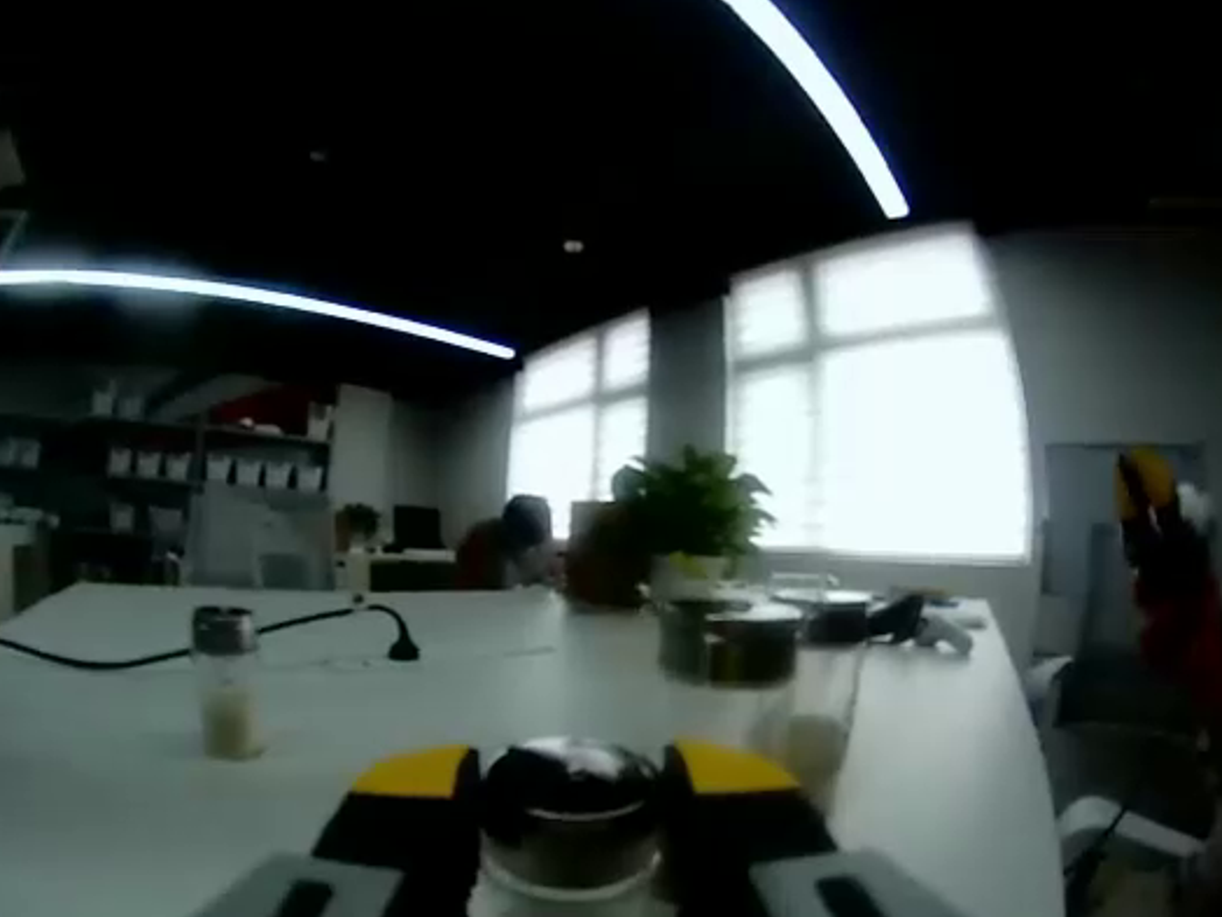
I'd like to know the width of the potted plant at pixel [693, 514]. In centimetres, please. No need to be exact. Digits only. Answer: 32
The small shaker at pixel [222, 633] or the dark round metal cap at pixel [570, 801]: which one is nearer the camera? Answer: dark round metal cap
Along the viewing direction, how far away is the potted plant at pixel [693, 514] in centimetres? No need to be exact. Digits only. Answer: 101
